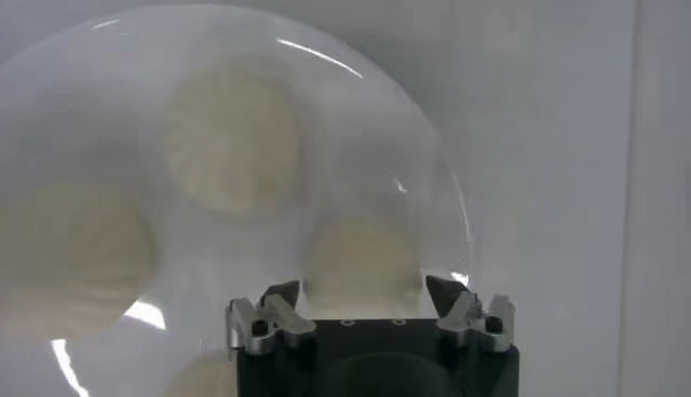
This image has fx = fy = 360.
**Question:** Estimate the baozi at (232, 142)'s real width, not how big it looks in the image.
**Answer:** Just about 80 millimeters.

